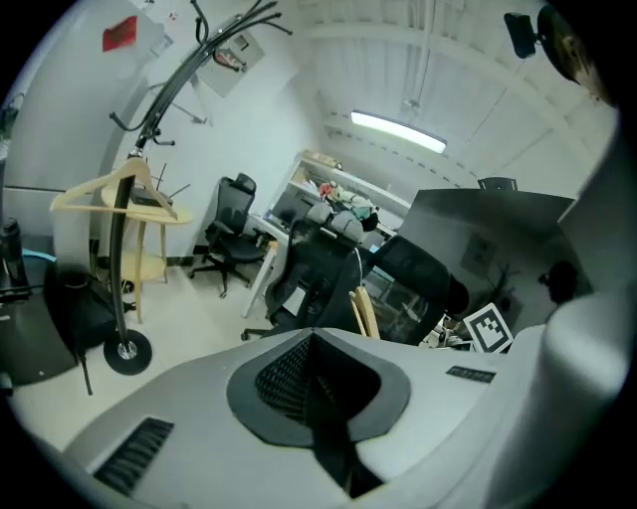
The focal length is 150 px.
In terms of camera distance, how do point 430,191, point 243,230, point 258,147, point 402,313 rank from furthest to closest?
point 243,230
point 258,147
point 430,191
point 402,313

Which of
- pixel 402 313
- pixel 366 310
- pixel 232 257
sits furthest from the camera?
pixel 232 257

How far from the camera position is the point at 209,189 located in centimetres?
119.3

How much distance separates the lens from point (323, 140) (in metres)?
2.556

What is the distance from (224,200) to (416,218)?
1722 mm

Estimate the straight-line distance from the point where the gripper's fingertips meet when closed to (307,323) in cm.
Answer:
85.4

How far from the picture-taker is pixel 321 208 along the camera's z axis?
2.214ft

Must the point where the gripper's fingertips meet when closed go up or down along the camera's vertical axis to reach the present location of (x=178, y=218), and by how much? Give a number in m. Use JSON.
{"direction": "up", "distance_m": 0.233}

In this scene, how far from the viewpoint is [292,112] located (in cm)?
154.7

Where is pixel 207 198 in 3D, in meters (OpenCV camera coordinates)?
(-1.041, -0.501, 1.221)

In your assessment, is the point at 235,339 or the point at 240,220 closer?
the point at 235,339

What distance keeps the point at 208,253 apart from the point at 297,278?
1492 millimetres

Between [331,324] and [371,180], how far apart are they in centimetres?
314.0

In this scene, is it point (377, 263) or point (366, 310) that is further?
point (377, 263)

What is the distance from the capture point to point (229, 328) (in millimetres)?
1039

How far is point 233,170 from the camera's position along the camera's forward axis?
1328 millimetres

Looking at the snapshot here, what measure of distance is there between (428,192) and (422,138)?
0.919m

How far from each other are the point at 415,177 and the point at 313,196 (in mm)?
1891

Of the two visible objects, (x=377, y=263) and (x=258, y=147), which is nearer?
(x=377, y=263)

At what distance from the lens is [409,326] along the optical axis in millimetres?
548

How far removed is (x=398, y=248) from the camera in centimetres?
56.9

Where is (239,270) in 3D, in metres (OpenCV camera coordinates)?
(-0.987, 0.265, 1.807)

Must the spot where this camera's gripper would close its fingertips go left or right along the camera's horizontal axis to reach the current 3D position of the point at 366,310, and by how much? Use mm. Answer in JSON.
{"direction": "right", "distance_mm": 69}

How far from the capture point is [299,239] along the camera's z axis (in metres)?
0.886

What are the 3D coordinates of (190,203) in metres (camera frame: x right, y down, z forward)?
(-1.124, -0.424, 1.088)

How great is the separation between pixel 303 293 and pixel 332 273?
0.202 meters

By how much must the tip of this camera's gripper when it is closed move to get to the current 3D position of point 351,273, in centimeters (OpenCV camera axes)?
(14.6, 4.8, 52.4)
